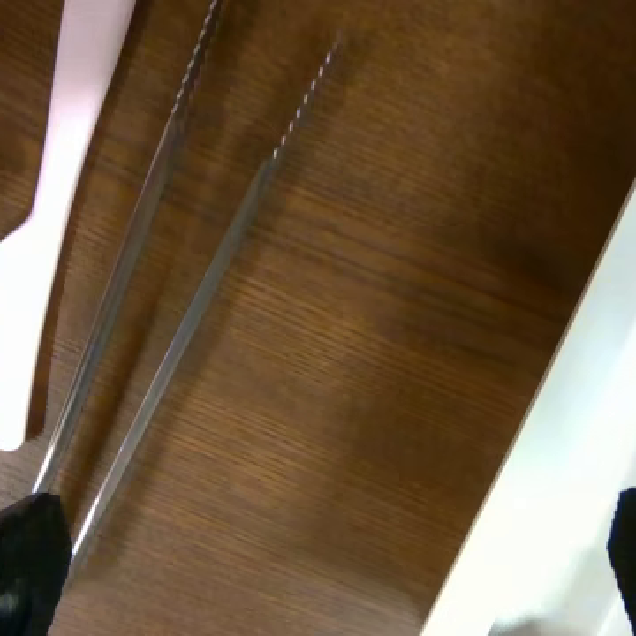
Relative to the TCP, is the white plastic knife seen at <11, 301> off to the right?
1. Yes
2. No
2. No
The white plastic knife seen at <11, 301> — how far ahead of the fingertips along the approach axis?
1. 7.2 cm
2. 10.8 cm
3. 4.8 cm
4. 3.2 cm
2. 10.8 cm
